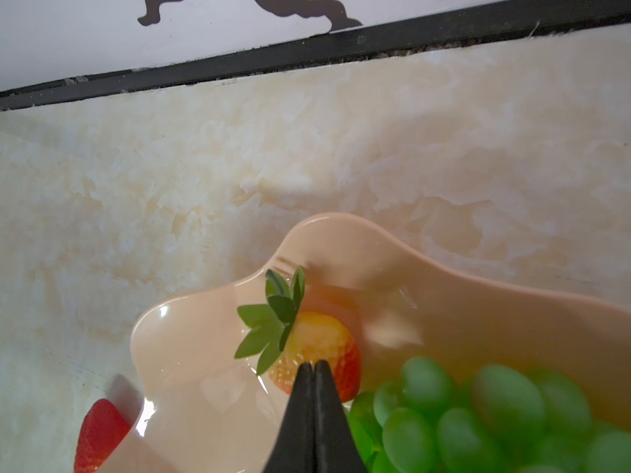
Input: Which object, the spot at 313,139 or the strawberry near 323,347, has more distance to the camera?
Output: spot at 313,139
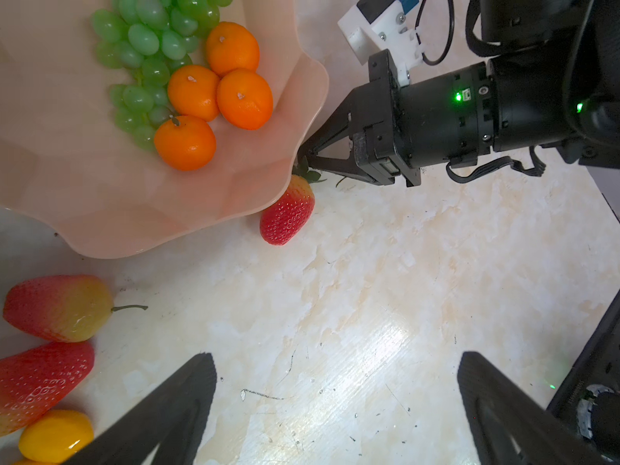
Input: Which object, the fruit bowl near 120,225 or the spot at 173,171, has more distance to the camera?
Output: spot at 173,171
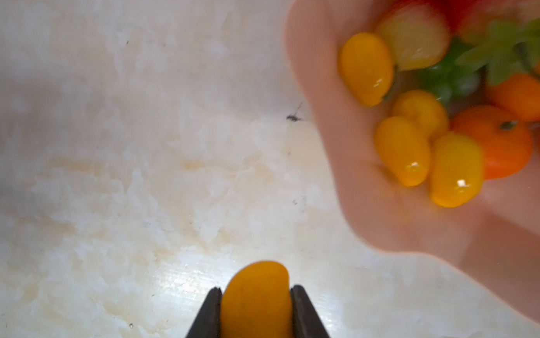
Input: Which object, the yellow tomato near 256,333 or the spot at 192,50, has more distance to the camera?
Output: spot at 192,50
